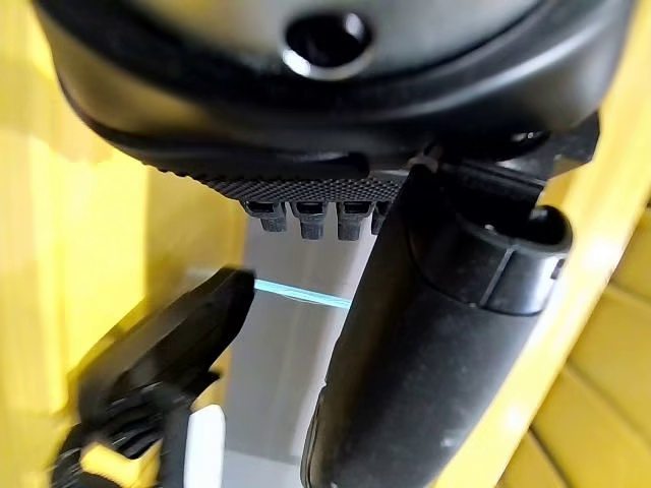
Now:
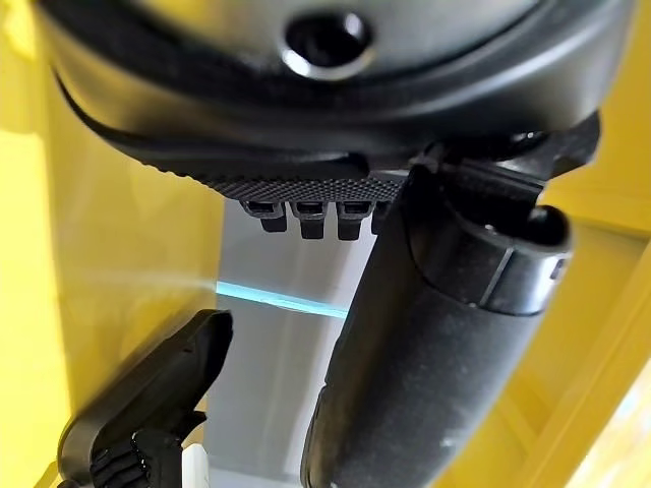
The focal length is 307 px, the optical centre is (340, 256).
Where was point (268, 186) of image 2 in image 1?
on the gripper
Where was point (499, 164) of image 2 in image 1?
on the gripper
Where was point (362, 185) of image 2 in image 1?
on the gripper
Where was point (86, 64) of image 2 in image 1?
on the gripper
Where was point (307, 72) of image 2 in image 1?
on the gripper
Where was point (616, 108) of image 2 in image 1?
hidden
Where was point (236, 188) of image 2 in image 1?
on the gripper
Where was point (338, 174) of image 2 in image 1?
on the gripper
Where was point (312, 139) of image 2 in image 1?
on the gripper
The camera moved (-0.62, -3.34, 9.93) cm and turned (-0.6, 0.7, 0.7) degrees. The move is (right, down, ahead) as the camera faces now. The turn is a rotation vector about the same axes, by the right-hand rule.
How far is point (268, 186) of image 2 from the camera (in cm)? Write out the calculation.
Same point in image 1: it moves with the camera, so can't triangulate
Depth ≈ 8.9 cm
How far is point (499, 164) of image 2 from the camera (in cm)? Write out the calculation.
Same point in image 1: it moves with the camera, so can't triangulate
Depth ≈ 5.5 cm
